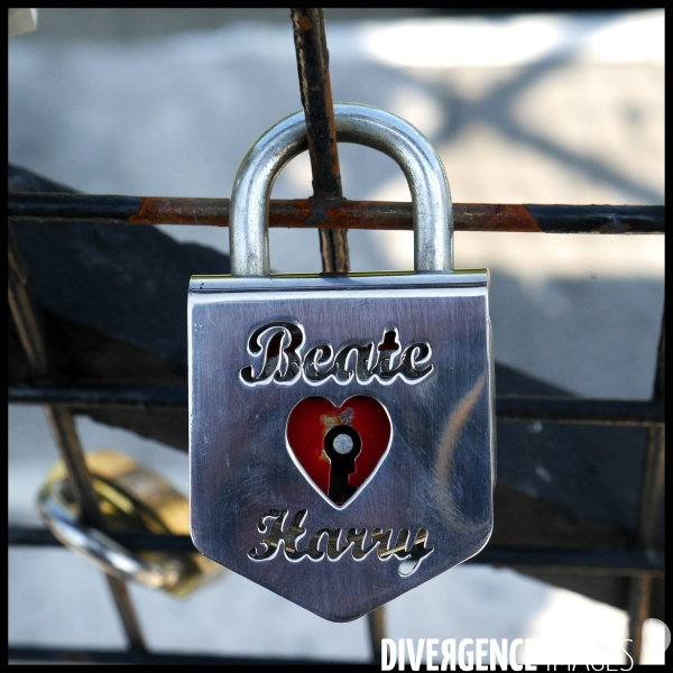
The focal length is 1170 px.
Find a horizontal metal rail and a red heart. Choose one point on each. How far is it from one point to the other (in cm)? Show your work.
Horizontal metal rail: pixel (340, 214), depth: about 24.5 cm
Red heart: pixel (322, 444), depth: about 21.0 cm
Offset in the image plane: about 4.5 cm
Depth offset = 24.5 - 21.0 = 3.5 cm
Straight-line distance = sqrt(offset in the image plane^2 + depth offset^2) = sqrt(4.5^2 + 3.5^2) = 5.7 cm
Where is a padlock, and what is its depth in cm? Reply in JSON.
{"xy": [341, 399], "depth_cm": 20.8}
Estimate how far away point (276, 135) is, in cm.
22.2
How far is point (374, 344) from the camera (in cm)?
20.8
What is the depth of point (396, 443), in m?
0.208
